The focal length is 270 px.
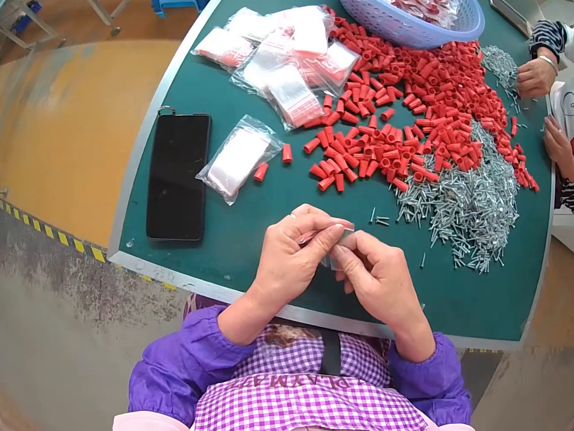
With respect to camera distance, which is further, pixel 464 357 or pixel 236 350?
pixel 464 357

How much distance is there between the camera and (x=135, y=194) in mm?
313

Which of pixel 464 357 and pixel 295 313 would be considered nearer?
pixel 295 313

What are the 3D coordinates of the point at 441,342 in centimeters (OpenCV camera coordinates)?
(18.7, 15.0, 25.5)

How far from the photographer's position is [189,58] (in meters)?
0.326

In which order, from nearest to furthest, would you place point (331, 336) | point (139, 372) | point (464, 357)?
point (139, 372) → point (331, 336) → point (464, 357)

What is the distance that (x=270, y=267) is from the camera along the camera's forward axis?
0.824ft

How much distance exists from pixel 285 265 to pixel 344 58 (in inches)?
11.72

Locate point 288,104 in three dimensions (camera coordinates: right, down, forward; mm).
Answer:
(1, -143, 318)

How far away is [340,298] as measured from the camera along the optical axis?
0.332 metres

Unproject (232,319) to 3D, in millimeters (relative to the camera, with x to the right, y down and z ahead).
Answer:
(-58, 107, 259)

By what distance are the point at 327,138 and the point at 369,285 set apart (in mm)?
189

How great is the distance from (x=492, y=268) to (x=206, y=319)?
44.5 centimetres

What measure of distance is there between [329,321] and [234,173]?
0.224 meters

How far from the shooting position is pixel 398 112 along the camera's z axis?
345 millimetres

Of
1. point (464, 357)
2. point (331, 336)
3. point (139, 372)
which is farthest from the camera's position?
point (464, 357)

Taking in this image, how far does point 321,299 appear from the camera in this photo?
0.333 metres

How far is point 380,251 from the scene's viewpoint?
248 millimetres

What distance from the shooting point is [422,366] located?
0.787ft

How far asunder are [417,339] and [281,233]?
18.8cm

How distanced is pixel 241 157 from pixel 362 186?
0.520 ft

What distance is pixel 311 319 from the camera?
328mm
